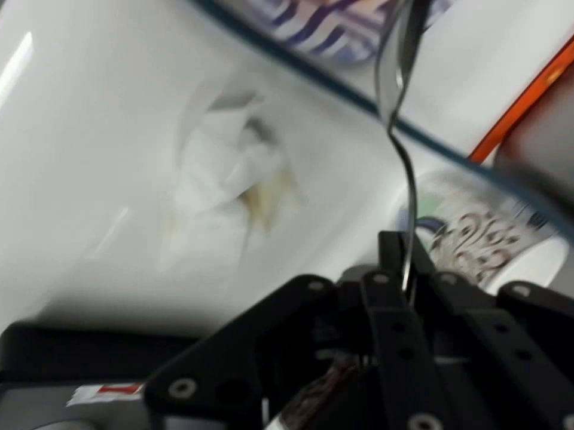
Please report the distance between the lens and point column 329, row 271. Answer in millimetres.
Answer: Approximately 380 millimetres.
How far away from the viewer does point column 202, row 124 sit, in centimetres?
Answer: Point column 202, row 124 sits about 22 centimetres away.
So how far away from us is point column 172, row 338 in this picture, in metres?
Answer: I'd estimate 0.33 metres.
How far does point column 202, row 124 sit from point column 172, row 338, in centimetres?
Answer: About 18 centimetres.
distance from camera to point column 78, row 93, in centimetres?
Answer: I'd estimate 20 centimetres.
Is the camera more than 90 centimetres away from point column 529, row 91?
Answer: no
